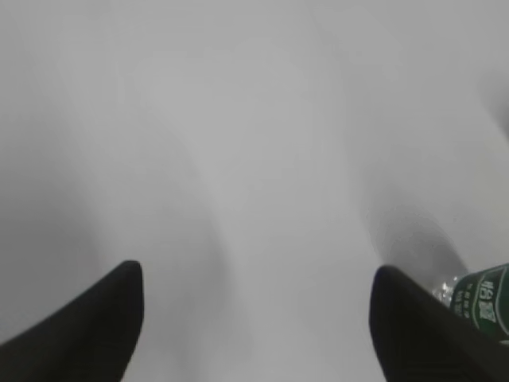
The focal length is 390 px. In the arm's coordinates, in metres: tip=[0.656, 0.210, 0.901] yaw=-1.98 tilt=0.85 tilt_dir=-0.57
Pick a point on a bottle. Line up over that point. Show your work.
Bottle: pixel (485, 301)
Going straight down, the gripper lands at: (221, 325)
Gap right in the picture ≈ 0.146 m
Gap up in the picture ≈ 0.013 m
Picture right, in the arm's axes = (cos(yaw), sin(yaw)) = (cos(-1.98), sin(-1.98)) = (-0.398, -0.917)
Picture up, in the arm's axes = (-sin(yaw), cos(yaw)) = (0.917, -0.398)
Move = gap right * picture right + gap up * picture up = 0.146 * (-0.398, -0.917) + 0.013 * (0.917, -0.398) = (-0.046, -0.139) m
Target = tip + move = (0.656, 0.210) + (-0.046, -0.139) = (0.610, 0.071) m
Length of the move = sqrt((-0.046)^2 + (-0.139)^2) = 0.146 m
Lined up to begin with (within 0.02 m)? 0.146 >= 0.02, so no
